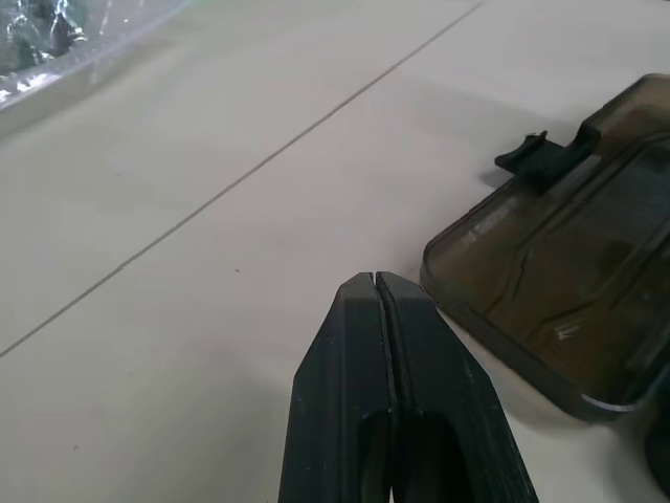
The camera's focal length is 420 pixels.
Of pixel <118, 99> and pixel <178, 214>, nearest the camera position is pixel <178, 214>.
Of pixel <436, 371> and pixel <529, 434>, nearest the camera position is pixel <436, 371>.
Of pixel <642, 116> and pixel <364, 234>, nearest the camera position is pixel <364, 234>.
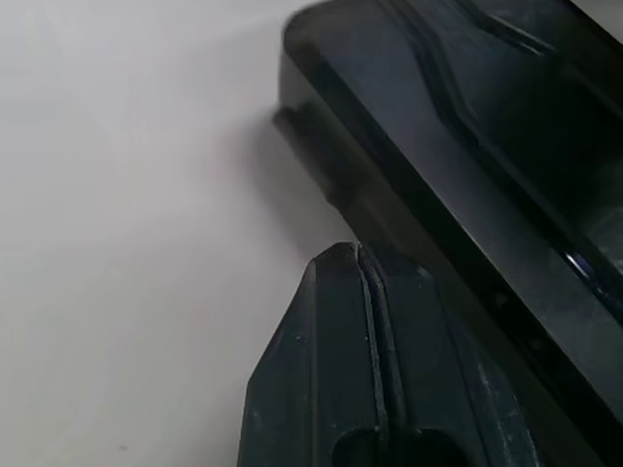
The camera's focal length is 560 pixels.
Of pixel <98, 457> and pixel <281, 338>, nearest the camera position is pixel <281, 338>.
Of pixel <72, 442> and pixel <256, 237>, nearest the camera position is pixel <72, 442>.
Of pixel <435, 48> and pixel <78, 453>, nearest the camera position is pixel <78, 453>.
